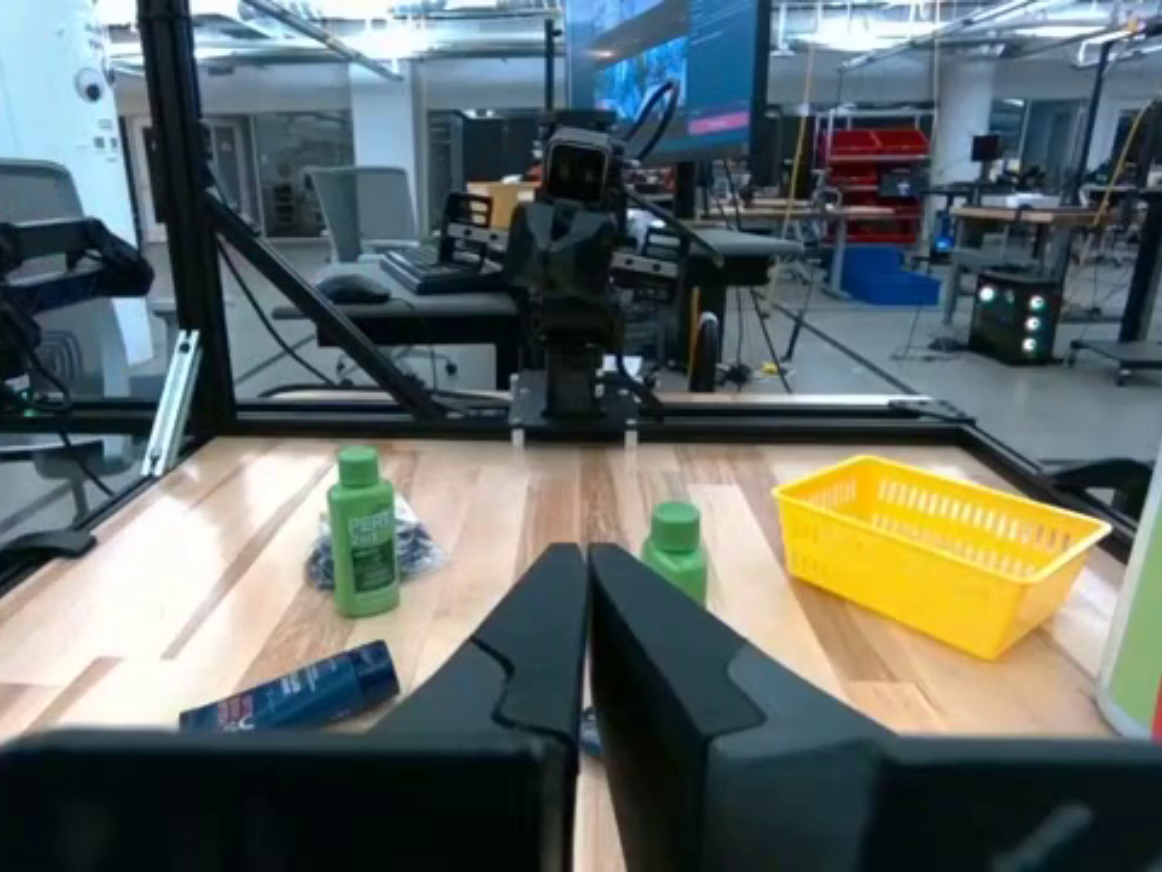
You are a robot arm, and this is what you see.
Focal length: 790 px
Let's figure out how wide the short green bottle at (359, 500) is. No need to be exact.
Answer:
0.03 metres
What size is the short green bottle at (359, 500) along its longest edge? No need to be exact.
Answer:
0.10 metres
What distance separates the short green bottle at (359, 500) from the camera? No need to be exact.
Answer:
0.44 metres
